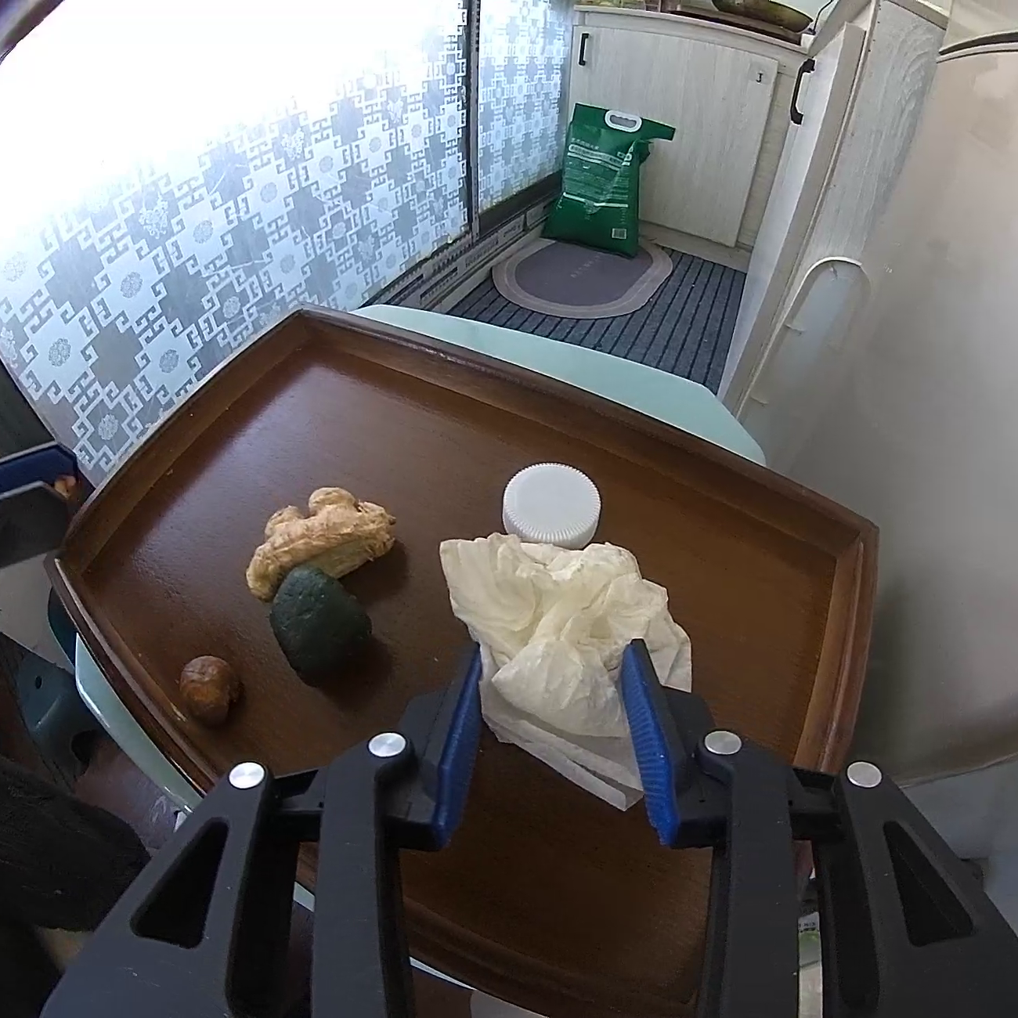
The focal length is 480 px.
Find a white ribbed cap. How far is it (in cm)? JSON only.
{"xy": [550, 513], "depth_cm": 14.7}
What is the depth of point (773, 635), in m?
0.139
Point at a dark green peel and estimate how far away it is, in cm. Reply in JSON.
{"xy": [319, 618], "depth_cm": 10.7}
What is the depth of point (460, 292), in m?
0.962
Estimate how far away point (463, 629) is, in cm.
13.4
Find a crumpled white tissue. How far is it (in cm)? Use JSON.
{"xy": [571, 618], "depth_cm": 11.8}
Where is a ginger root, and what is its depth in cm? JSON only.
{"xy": [319, 541], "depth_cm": 12.3}
